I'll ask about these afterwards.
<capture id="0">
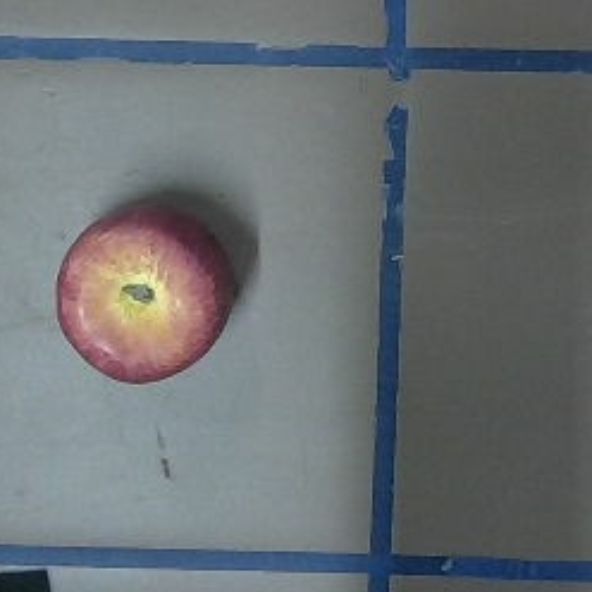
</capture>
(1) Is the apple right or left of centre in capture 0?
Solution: left
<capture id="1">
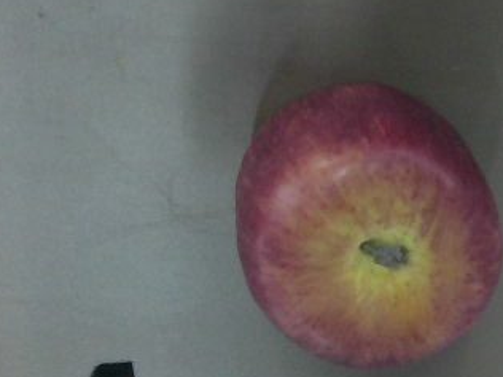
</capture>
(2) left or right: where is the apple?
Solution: right
